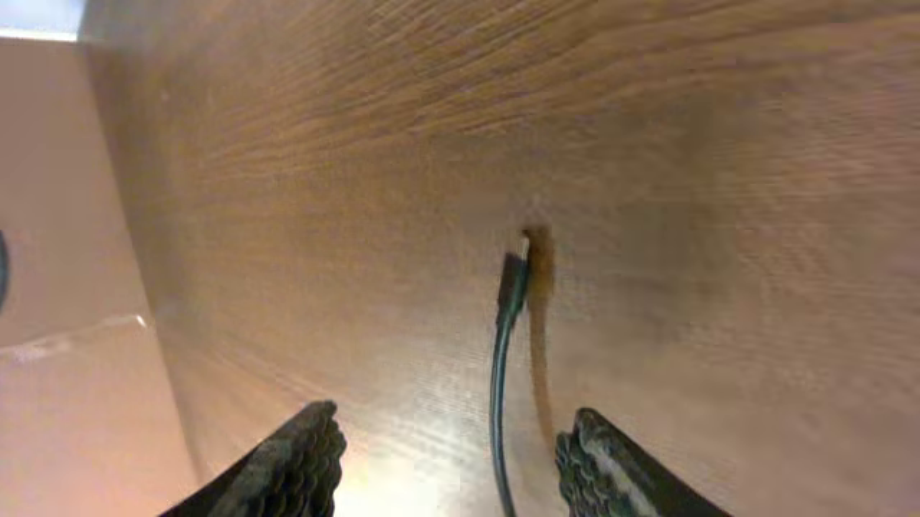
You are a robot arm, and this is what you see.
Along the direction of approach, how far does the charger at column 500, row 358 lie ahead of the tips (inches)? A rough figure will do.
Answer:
Estimated 3 inches.
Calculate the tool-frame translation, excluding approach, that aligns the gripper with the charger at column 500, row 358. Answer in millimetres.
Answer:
Go 16 millimetres right and 33 millimetres down.
